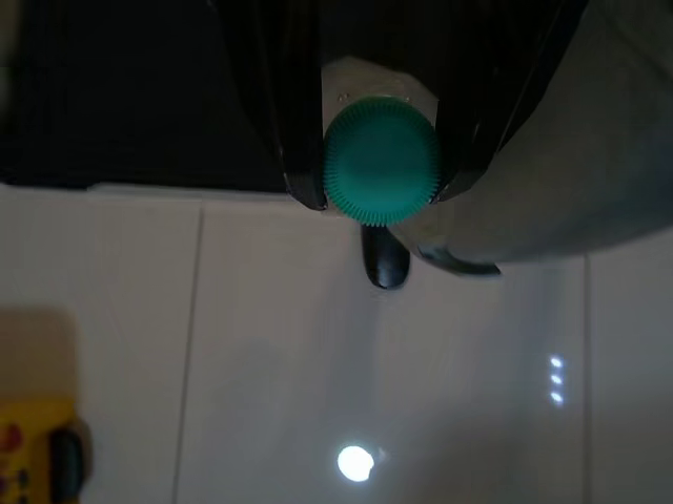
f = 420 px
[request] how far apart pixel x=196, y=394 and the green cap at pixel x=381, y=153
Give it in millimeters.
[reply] 564 mm.
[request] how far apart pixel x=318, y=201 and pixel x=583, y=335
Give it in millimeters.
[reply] 620 mm.
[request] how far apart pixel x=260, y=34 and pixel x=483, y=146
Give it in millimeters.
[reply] 44 mm.
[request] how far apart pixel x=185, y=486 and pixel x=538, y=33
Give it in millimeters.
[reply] 650 mm.
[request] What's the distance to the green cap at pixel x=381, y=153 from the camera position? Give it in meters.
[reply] 0.09 m.
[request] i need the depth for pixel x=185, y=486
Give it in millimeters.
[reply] 561 mm.
